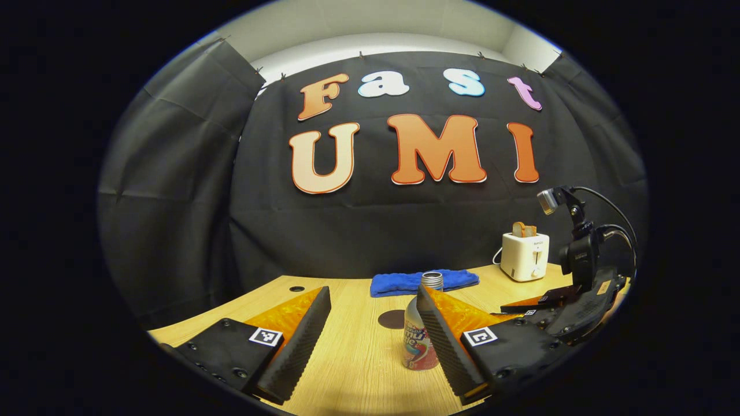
Q: Quick one: depth of point (250, 287)?
A: around 66.2 cm
Q: Quick one: depth of point (261, 185)?
A: around 66.5 cm
Q: Quick one: depth of point (439, 92)?
A: around 58.4 cm
